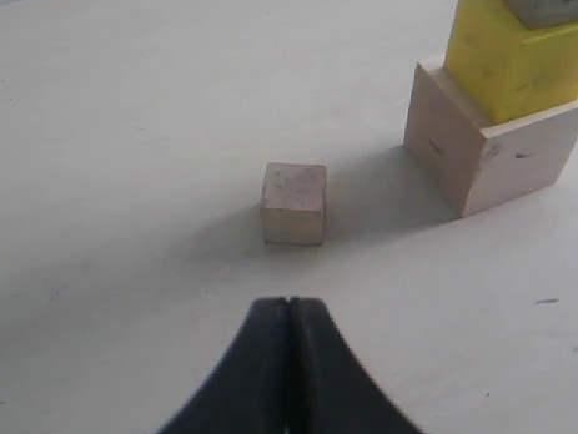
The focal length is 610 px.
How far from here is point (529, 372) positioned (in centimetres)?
35.8

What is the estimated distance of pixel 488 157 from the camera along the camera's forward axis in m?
0.378

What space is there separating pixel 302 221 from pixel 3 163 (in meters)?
0.242

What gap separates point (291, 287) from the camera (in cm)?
39.5

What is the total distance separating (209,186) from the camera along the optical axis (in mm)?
448

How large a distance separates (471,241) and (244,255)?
0.152 m

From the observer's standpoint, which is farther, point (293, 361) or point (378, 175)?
point (378, 175)

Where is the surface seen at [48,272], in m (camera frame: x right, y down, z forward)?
(-0.158, 0.036, 0.408)

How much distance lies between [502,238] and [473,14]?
150 mm

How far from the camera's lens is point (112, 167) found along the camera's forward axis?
0.462m

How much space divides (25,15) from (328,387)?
604 mm

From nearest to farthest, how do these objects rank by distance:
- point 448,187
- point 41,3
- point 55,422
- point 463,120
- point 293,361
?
1. point 293,361
2. point 55,422
3. point 463,120
4. point 448,187
5. point 41,3

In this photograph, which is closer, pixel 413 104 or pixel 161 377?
pixel 161 377

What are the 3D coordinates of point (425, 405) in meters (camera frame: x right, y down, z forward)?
(0.075, 0.104, 0.348)

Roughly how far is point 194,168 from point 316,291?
0.139 m

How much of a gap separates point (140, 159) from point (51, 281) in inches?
4.49

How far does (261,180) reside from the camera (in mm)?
450

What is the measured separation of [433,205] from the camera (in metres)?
0.431

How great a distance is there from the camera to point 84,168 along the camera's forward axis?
0.463m

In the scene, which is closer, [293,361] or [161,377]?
[293,361]

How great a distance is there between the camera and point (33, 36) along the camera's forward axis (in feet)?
1.852

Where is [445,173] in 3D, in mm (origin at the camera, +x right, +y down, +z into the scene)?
(107, -30, 422)

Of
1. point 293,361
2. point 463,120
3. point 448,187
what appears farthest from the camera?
point 448,187
